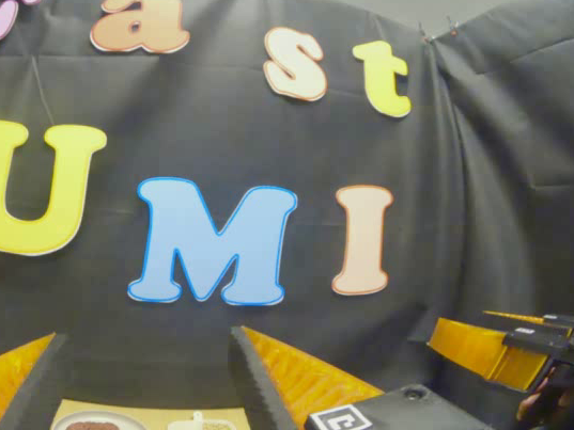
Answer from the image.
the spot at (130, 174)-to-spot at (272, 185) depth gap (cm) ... 15.0
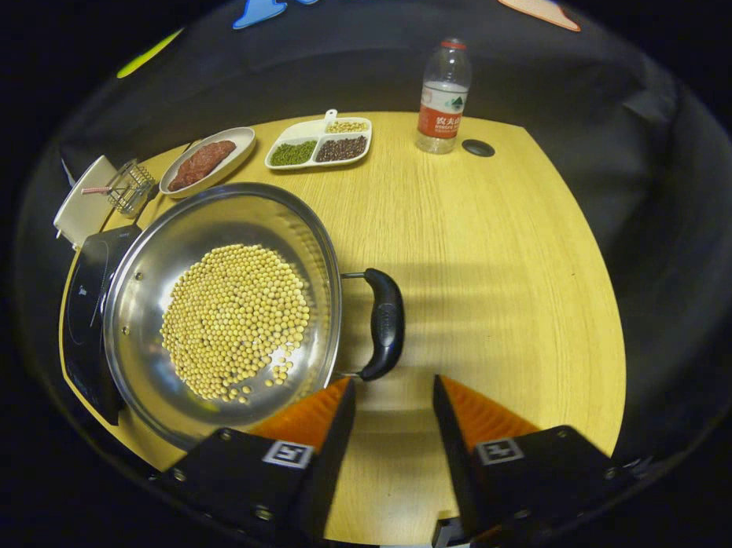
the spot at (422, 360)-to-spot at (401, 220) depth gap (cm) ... 7.4
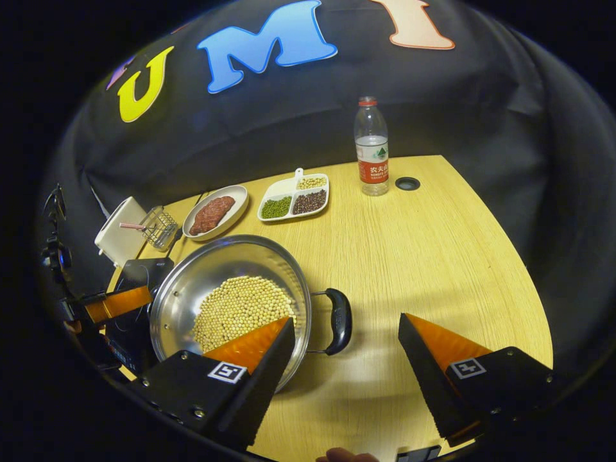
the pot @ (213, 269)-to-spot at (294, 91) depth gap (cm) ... 5.1
